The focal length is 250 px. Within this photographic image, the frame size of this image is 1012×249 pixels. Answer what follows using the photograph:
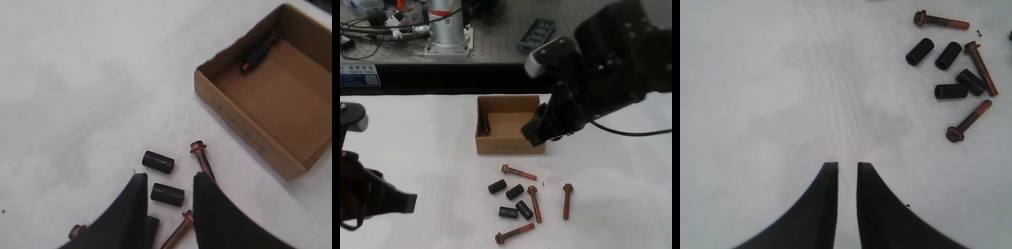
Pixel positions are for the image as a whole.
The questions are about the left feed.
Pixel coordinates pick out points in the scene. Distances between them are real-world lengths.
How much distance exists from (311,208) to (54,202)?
26.5 cm

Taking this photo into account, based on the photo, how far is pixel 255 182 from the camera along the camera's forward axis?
0.264m

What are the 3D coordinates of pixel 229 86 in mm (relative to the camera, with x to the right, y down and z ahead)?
(72, -31, 300)

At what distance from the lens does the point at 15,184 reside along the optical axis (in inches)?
11.22

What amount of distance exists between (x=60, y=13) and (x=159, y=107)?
206 millimetres

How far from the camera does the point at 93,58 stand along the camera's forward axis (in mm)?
332

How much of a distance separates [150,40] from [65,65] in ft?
0.383

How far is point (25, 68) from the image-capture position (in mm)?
336

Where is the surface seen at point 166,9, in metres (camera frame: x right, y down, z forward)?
(-0.003, -0.143, 0.350)

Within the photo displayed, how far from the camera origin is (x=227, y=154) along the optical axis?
0.276 m

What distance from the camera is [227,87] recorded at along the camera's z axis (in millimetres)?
300

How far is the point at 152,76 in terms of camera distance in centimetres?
31.6

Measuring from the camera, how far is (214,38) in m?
0.327

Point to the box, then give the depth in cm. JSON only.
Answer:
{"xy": [252, 132], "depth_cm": 24.4}

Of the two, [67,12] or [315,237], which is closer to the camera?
[315,237]

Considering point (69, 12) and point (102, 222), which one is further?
point (69, 12)

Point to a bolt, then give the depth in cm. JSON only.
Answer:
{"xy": [203, 161], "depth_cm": 26.5}

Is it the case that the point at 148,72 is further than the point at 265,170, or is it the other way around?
the point at 148,72

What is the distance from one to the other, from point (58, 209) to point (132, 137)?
0.355ft
